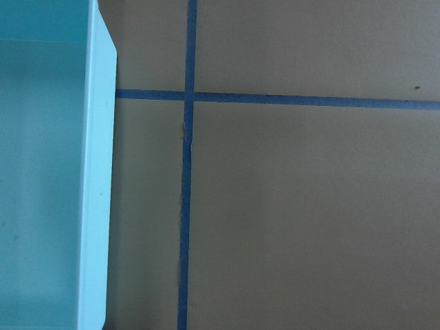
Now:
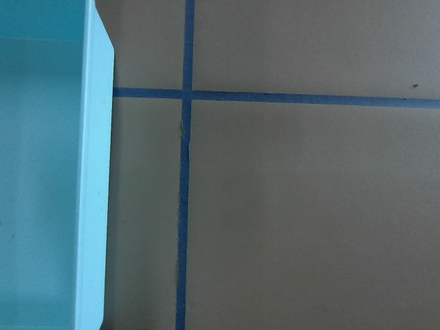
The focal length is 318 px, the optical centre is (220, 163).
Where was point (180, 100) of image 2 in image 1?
[182, 102]
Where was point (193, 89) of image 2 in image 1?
[195, 90]
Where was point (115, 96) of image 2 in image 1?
[117, 97]
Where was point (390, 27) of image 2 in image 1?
[392, 29]
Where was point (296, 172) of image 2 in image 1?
[298, 174]
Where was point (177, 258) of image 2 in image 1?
[178, 260]
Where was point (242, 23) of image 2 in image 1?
[244, 25]
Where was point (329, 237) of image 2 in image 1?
[331, 239]
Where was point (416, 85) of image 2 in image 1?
[418, 87]
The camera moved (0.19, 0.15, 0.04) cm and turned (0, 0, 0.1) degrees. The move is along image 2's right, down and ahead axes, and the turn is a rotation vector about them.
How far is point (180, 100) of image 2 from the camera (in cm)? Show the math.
In image 1: (182, 102)
Lens distortion: small
With the camera's turn undone = (182, 102) rotated by (0, 0, -0.1) degrees = (182, 102)
Shift in x = 182 − 180 = 2 px, too small to triangulate
Depth ≈ 34.9 cm
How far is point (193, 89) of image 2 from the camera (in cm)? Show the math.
In image 1: (195, 90)
Lens distortion: small
With the camera's turn undone = (195, 90) rotated by (0, 0, -0.1) degrees = (195, 90)
Shift in x = 195 − 193 = 2 px, too small to triangulate
Depth ≈ 35.1 cm
